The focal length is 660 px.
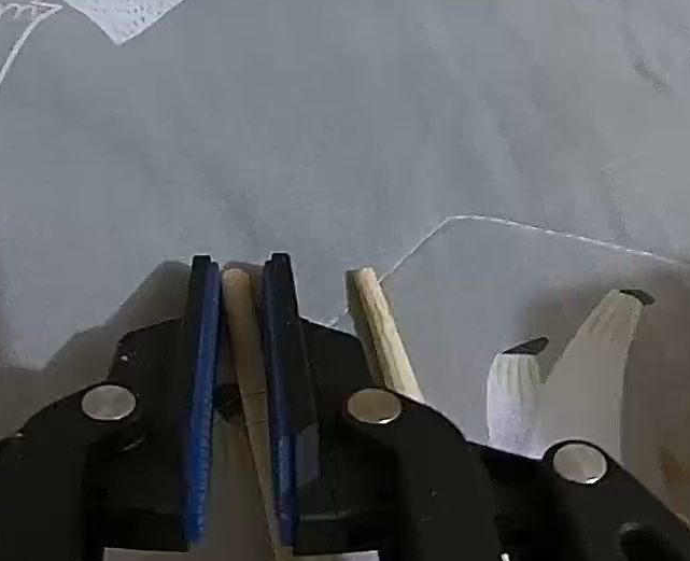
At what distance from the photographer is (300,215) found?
140 mm

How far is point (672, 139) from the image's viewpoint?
184 mm

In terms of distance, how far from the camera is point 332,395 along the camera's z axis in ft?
0.287

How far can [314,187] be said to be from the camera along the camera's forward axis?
0.144m

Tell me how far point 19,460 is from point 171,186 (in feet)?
0.256

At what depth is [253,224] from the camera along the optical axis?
136 mm

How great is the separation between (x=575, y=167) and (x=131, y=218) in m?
0.112

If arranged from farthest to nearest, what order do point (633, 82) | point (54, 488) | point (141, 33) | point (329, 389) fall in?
point (633, 82) > point (141, 33) > point (329, 389) > point (54, 488)

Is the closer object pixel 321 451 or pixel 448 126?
pixel 321 451

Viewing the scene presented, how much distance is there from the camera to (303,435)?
0.081m

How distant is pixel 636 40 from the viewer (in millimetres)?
198

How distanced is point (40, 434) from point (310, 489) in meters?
0.032

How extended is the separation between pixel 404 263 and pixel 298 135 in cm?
3.8

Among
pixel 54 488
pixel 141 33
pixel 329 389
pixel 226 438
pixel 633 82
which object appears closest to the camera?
pixel 54 488

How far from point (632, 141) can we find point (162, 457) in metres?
0.157

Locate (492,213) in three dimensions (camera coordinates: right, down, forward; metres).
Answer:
(0.035, -0.015, 0.154)

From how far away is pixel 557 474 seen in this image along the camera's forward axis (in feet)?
0.243

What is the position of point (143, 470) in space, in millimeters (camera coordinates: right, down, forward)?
(-23, 23, 74)

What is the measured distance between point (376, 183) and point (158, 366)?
0.075 metres

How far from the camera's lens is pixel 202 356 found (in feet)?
0.310

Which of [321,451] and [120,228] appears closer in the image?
[321,451]

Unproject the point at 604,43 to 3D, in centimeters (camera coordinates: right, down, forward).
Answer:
(8.6, -7.0, 19.3)

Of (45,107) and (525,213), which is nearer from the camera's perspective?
(45,107)
